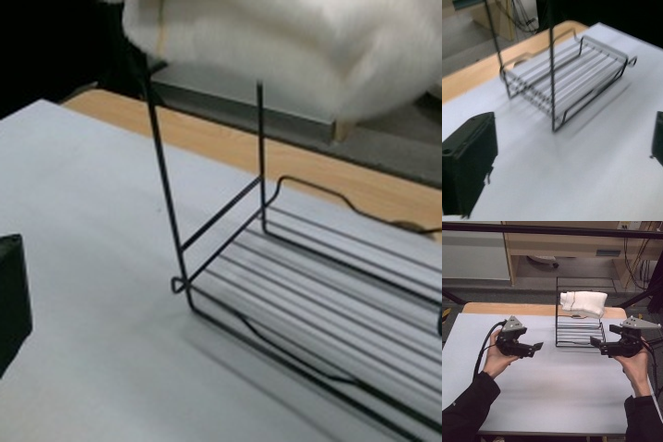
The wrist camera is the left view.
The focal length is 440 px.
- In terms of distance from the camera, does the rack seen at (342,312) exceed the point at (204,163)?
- nope
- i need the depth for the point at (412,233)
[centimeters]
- around 42.0 cm
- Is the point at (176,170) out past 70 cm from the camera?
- nope
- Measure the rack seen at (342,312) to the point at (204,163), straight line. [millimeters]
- around 237 mm
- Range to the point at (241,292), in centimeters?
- around 35.9 cm
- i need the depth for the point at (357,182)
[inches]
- around 19.0 in
